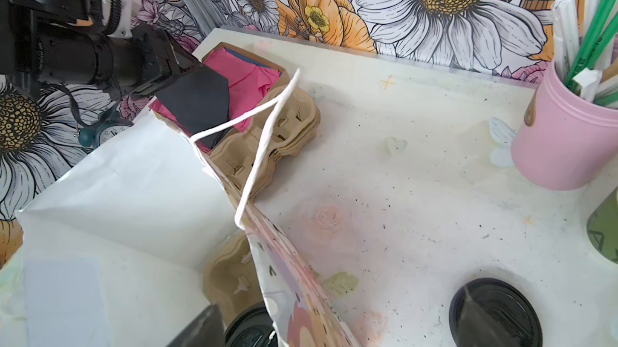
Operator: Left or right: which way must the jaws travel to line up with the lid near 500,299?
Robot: right
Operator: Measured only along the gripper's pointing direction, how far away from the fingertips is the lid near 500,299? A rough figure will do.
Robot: about 15 centimeters
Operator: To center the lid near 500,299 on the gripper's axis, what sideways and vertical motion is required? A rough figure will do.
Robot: right: 18 centimeters, down: 18 centimeters
